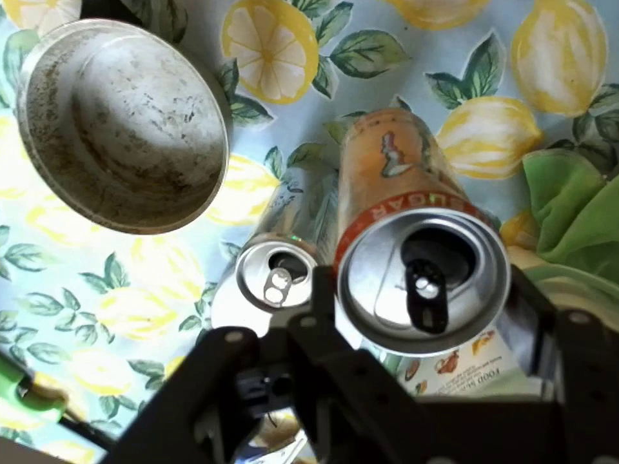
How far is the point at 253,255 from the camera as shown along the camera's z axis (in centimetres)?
28.7

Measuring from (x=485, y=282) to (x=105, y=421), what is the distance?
0.600 metres

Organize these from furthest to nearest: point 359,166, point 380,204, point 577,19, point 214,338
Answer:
point 577,19, point 359,166, point 380,204, point 214,338

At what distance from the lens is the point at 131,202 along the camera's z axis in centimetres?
43.7

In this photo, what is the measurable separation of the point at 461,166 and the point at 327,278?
11.07 inches

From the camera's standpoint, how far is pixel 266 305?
299 mm

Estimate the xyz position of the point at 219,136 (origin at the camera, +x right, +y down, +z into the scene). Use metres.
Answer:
(-0.077, -0.082, 0.412)

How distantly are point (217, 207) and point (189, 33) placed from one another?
15.0cm

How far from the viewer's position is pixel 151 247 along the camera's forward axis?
1.572 feet

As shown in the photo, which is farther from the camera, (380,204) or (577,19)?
(577,19)

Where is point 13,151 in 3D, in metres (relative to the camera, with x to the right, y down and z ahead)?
(-0.273, -0.074, 0.452)

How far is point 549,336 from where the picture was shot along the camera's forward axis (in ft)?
0.400

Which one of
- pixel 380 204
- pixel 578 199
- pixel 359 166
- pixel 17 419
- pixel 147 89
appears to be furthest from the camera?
pixel 17 419

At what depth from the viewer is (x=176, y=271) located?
1.603 feet

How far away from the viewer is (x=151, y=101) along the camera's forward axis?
16.08 inches

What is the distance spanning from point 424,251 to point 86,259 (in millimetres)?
441

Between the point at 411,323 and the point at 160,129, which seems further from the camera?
the point at 160,129

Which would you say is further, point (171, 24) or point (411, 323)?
point (171, 24)

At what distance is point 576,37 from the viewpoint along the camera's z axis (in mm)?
336

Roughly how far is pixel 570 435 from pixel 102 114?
1.421 ft

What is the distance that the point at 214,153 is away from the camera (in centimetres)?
41.9

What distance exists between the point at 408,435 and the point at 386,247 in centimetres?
7.9

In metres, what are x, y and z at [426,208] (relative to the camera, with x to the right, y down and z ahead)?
(0.035, -0.007, 0.140)
